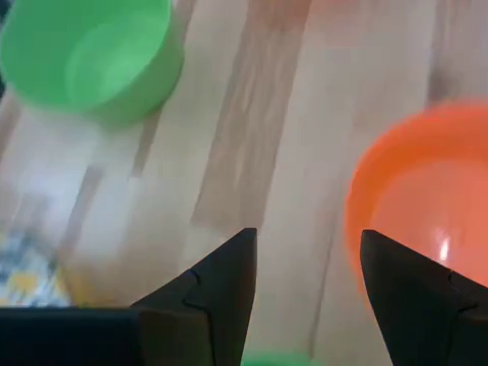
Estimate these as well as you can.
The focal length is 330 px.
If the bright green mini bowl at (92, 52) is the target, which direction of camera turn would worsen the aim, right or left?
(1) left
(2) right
(2)
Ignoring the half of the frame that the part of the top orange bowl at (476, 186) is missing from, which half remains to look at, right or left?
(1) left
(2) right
(2)
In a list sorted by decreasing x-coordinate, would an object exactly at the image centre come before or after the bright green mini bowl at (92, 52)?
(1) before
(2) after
(1)
